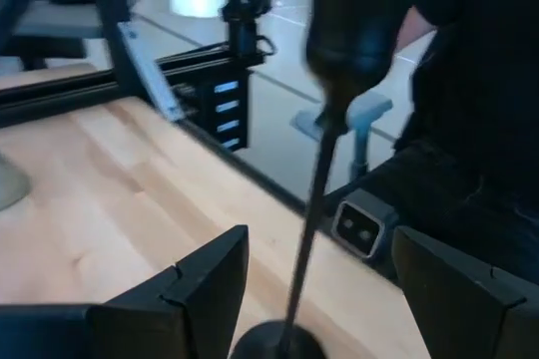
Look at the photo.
> How far ahead of the fingertips is the short black holder at column 271, row 342, measured along the gripper's pointing direction?
approx. 9.1 centimeters
> How should I move — left/right, up/down — so the gripper aims at the short black holder at column 271, row 342?
left 2.7 centimeters / down 14.1 centimeters
